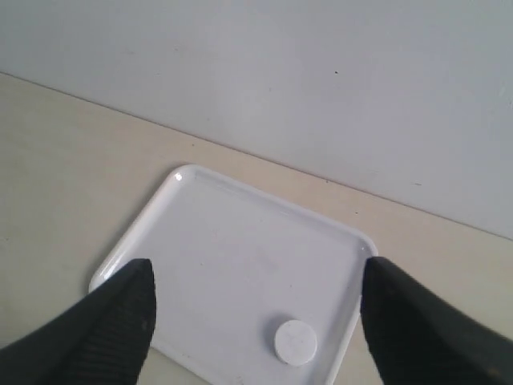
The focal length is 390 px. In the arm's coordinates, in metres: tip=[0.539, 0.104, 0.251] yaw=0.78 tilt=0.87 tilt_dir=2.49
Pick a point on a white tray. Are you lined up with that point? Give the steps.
White tray: pixel (246, 261)
Where the gripper would land if lowered straight down: (296, 363)
Error right in the picture ≈ -0.049 m
Error up in the picture ≈ 0.098 m
Picture right, in the arm's axes = (cos(yaw), sin(yaw)) = (cos(0.78), sin(0.78)) = (0.711, 0.703)
Picture up, in the arm's axes = (-sin(yaw), cos(yaw)) = (-0.703, 0.711)
Move = error right × picture right + error up × picture up = -0.049 × (0.711, 0.703) + 0.098 × (-0.703, 0.711) = (-0.104, 0.035) m
Target = tip + move = (0.539, 0.104) + (-0.104, 0.035) = (0.435, 0.139) m
Distance to move = √((-0.104)² + 0.035²) = 0.110 m
Lined up (within 0.02 m)? 0.110 ≥ 0.02, so no
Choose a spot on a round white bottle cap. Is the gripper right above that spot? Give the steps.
Round white bottle cap: pixel (294, 338)
Where the gripper would land if lowered straight down: (296, 363)
Error right in the picture ≈ 0.000 m
Error up in the picture ≈ 0.020 m
Picture right, in the arm's axes = (cos(yaw), sin(yaw)) = (cos(0.78), sin(0.78)) = (0.711, 0.703)
Picture up, in the arm's axes = (-sin(yaw), cos(yaw)) = (-0.703, 0.711)
Move = error right × picture right + error up × picture up = 0.000 × (0.711, 0.703) + 0.020 × (-0.703, 0.711) = (-0.014, 0.014) m
Target = tip + move = (0.539, 0.104) + (-0.014, 0.014) = (0.525, 0.118) m
Distance to move = √((-0.014)² + 0.014²) = 0.01980 m
Lined up (within 0.02 m)? 0.01980 < 0.02, so yes
